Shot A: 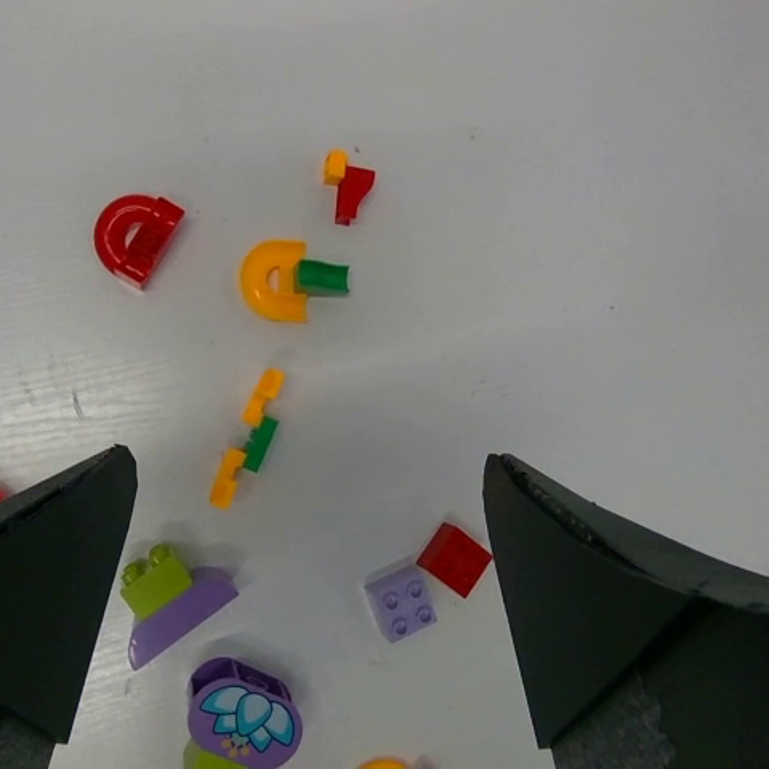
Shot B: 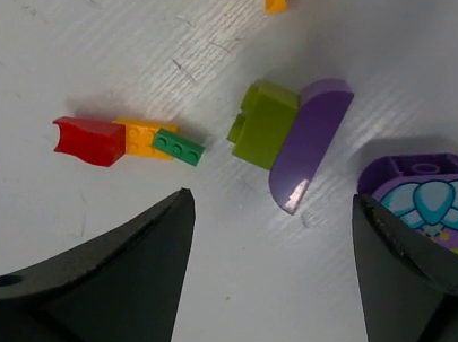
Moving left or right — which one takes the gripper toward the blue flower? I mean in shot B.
Right
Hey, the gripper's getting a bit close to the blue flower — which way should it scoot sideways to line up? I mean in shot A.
Left
